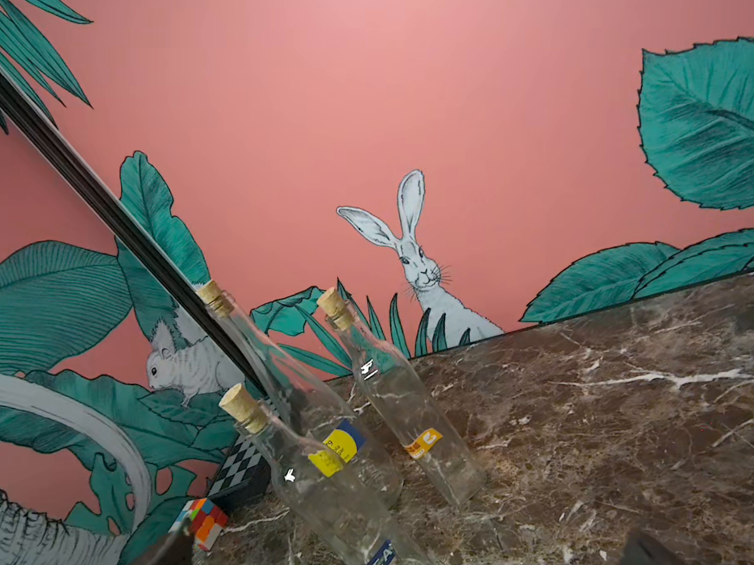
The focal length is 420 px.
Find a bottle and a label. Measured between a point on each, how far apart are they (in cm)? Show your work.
Bottle: pixel (391, 386), depth ≈ 40.7 cm
Label: pixel (428, 437), depth ≈ 43.3 cm
Offset across the image ≈ 6.6 cm
Depth offset = 43.3 - 40.7 = 2.6 cm
Distance = √(offset across the image² + depth offset²) = √(6.6² + 2.6²) = 7.1 cm
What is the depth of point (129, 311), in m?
0.849
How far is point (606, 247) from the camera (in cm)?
57.8
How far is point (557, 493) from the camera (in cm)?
42.4
